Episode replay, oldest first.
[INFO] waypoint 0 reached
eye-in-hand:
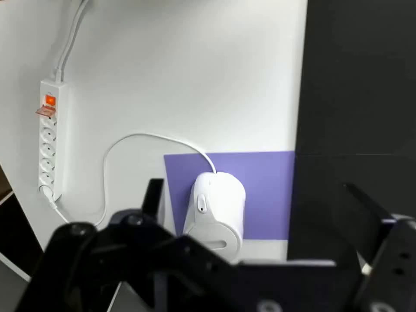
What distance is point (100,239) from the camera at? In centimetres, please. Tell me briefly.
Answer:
The depth is 11.0 cm.
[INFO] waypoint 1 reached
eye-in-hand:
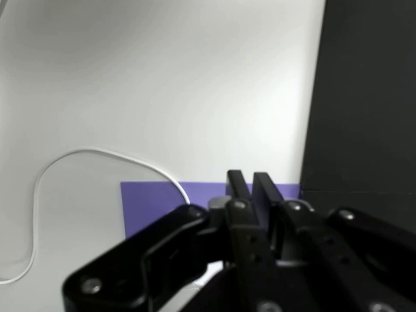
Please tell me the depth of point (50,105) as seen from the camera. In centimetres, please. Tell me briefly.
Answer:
I'd say 50.6 cm.
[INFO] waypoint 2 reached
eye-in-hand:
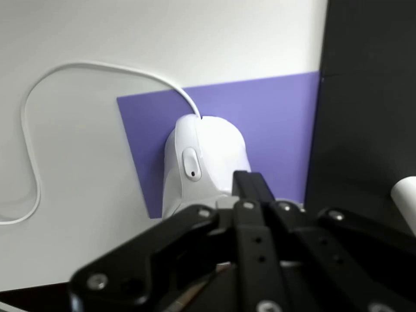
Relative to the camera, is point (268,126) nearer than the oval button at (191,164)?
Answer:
no
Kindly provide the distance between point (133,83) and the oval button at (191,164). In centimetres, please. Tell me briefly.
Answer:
Around 19.1 cm, point to point.
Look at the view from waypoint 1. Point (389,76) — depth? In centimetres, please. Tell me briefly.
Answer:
Its depth is about 47.8 cm.
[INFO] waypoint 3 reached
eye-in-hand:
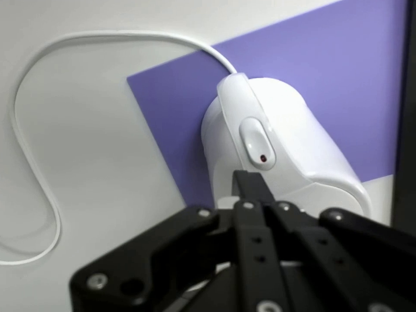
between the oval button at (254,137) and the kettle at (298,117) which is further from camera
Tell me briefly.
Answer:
The farther one is the kettle.
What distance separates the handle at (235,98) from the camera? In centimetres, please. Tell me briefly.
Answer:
Around 24.7 cm.
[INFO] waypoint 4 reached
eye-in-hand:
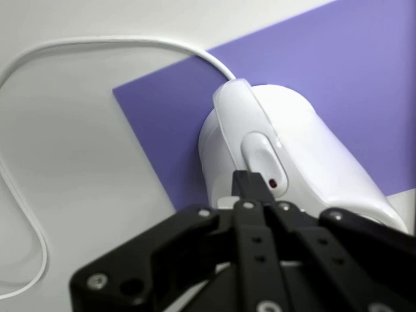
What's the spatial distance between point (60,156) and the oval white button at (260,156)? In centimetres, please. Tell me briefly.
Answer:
It's about 26.2 cm.
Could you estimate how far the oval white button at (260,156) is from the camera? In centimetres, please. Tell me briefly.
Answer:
Approximately 17.8 cm.
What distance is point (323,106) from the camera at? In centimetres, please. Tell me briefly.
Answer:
Roughly 34.6 cm.
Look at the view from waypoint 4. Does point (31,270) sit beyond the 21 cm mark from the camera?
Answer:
yes
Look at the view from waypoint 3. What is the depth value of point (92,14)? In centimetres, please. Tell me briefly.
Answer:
Point (92,14) sits about 31.7 cm away.
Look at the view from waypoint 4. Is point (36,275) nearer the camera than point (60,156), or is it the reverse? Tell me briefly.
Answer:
Point (60,156), it seems.
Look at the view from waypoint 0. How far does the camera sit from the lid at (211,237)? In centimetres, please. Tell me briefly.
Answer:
62.4 cm from the camera.
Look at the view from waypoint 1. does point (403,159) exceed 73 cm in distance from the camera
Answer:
no
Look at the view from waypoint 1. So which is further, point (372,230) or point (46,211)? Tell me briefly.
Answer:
My answer is point (46,211).
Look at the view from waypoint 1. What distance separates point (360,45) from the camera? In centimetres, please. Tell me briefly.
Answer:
Maybe 46.6 cm.
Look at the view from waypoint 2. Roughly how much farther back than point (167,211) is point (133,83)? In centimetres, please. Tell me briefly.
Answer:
Just about 8.2 cm.
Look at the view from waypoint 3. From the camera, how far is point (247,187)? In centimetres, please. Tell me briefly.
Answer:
Somewhere near 14.7 cm.
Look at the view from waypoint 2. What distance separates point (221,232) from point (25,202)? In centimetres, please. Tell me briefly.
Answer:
57.9 cm or so.
